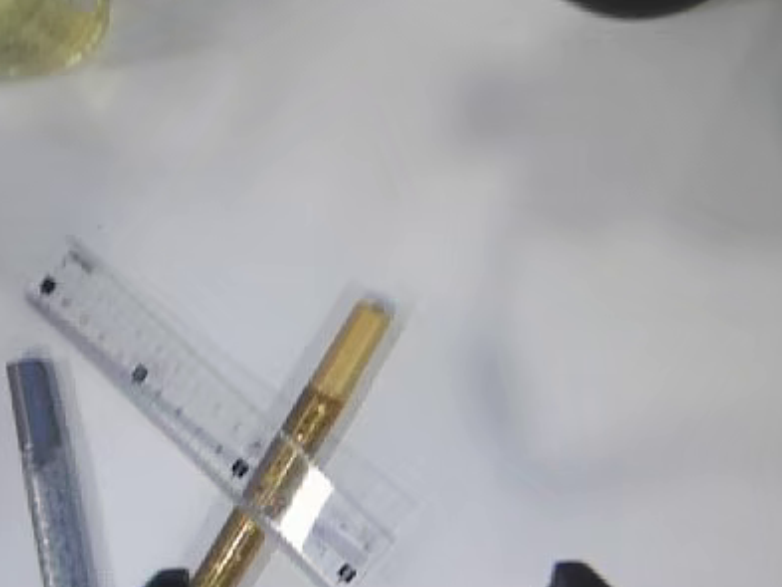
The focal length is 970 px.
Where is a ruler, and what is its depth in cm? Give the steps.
Location: (321, 524)
Edge pixels: (46, 273), (368, 566)
Size in pixels = √((368 - 46)² + (566 - 273)²) = 435 px
Real size ≈ 15.5 cm
Depth = focal length · real size / size in pixels = 970 · 15.5 / 435 = 34.6 cm
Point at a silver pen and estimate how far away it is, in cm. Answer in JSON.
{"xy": [52, 484], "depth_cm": 34.1}
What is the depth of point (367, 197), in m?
0.323
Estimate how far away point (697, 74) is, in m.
0.297
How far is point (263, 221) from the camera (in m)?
0.332
